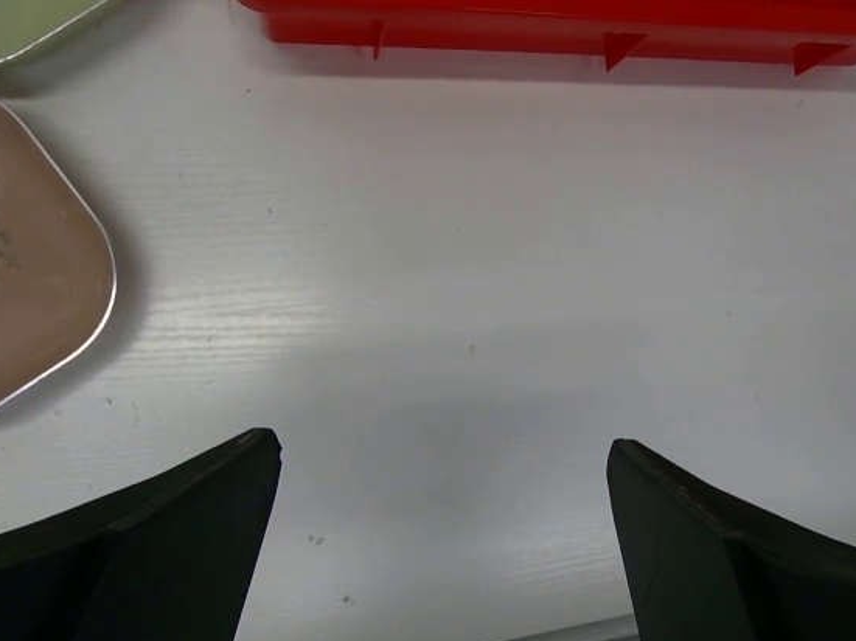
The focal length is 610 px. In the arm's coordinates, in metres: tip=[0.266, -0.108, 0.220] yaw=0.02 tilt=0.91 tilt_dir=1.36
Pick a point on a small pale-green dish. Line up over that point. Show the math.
Small pale-green dish: pixel (6, 30)
Going straight down, the gripper lands at: (351, 405)
Gap right in the picture ≈ -0.169 m
Gap up in the picture ≈ 0.186 m
Picture right, in the arm's axes = (cos(yaw), sin(yaw)) = (cos(0.02), sin(0.02)) = (1.000, 0.020)
Picture up, in the arm's axes = (-sin(yaw), cos(yaw)) = (-0.020, 1.000)
Move = gap right * picture right + gap up * picture up = -0.169 * (1.000, 0.020) + 0.186 * (-0.020, 1.000) = (-0.173, 0.183) m
New position = tip + move = (0.266, -0.108) + (-0.173, 0.183) = (0.093, 0.075) m
Distance to move = sqrt((-0.173)^2 + 0.183^2) = 0.252 m
Already lined up (within 0.02 m)? 0.252 >= 0.02, so no
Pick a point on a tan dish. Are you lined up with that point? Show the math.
Tan dish: pixel (41, 267)
Going straight down, the gripper lands at: (351, 405)
Gap right in the picture ≈ -0.156 m
Gap up in the picture ≈ 0.071 m
Picture right, in the arm's axes = (cos(yaw), sin(yaw)) = (cos(0.02), sin(0.02)) = (1.000, 0.020)
Picture up, in the arm's axes = (-sin(yaw), cos(yaw)) = (-0.020, 1.000)
Move = gap right * picture right + gap up * picture up = -0.156 * (1.000, 0.020) + 0.071 * (-0.020, 1.000) = (-0.157, 0.068) m
New position = tip + move = (0.266, -0.108) + (-0.157, 0.068) = (0.109, -0.040) m
Distance to move = sqrt((-0.157)^2 + 0.068^2) = 0.171 m
Lined up (within 0.02 m)? 0.171 >= 0.02, so no
